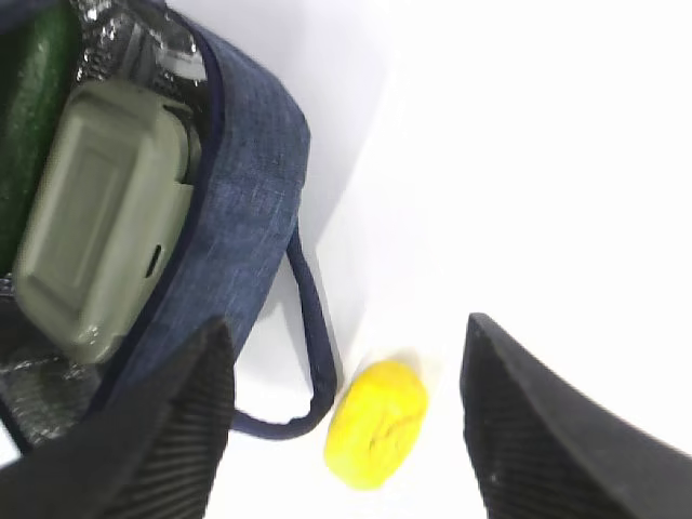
So how far away from us is the spot at pixel (554,40) in this picture? Give it in centimetres. Leave out the unit. 22.6
Is it the spot at pixel (150,467) or the spot at pixel (402,197) that's closer to the camera? spot at pixel (150,467)
Distance from camera to the spot at pixel (285,28) minus distance to the spot at pixel (493,279): what is it? Give it in centimetres. Leave out the unit. 8.4
From this vantage point, how far off is the spot at pixel (98,453)? Give it in centimetres. Leave out the unit. 7.0
Let me know the depth of the spot at pixel (612,89). Give it in centimetres. Leave out the unit. 21.1
Please give distance of the spot at pixel (554,40) from the spot at pixel (493,279). Give it in centimetres. Leave out the unit. 10.6
The spot at pixel (150,467) is how far from the spot at pixel (98,453)? Give it in centimetres. Leave out the unit. 0.8
